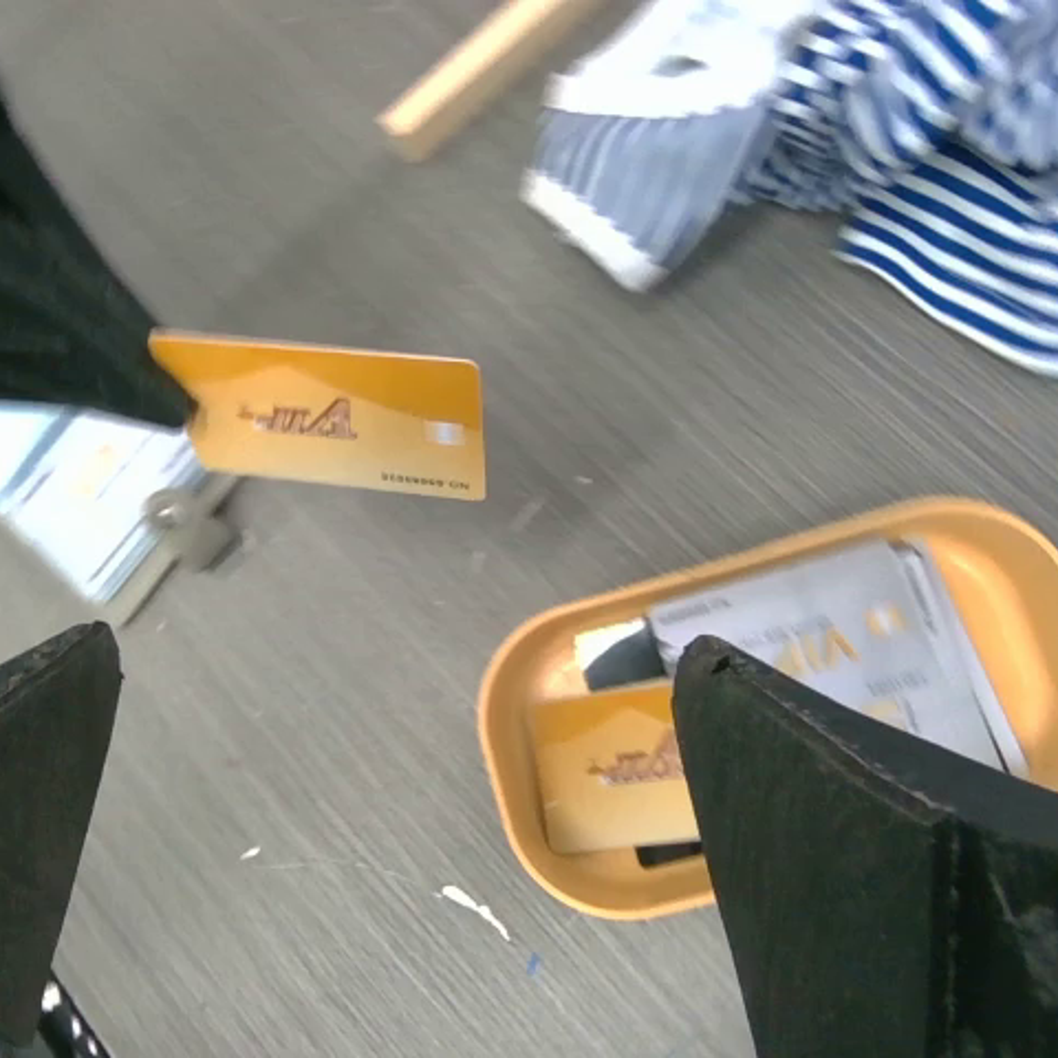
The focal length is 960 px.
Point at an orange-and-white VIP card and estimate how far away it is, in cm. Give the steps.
Position in the image: (333, 417)
Edge pixels: (199, 402), (482, 431)
Size in the image = √((482 − 199)² + (431 − 402)²) = 284 px
Physical size ≈ 7.5 cm
Depth = focal length × physical size / size in the image = 960 × 7.5 / 284 = 25.4 cm
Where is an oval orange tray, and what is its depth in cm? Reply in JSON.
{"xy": [1008, 574], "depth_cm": 31.6}
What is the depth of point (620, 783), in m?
0.34
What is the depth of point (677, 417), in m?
0.36
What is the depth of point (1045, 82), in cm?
28.6
